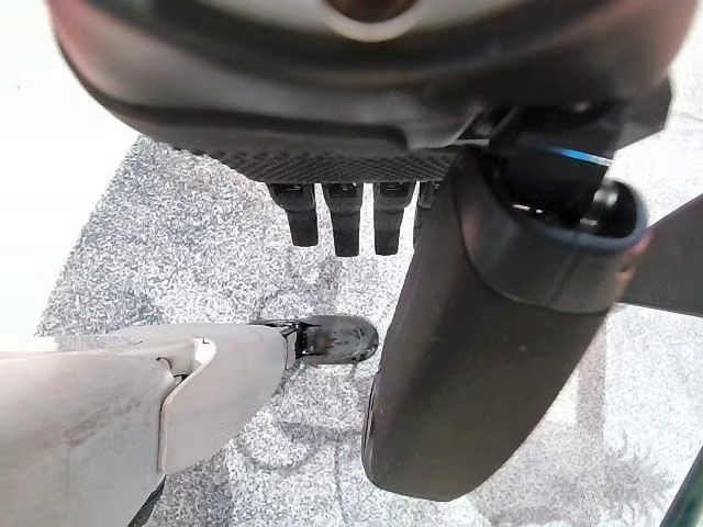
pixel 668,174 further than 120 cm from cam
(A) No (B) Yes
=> A
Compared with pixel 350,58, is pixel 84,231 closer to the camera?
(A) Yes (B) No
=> B
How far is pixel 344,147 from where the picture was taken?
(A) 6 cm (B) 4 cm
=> A
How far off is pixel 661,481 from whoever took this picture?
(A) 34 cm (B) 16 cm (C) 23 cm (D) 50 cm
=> D
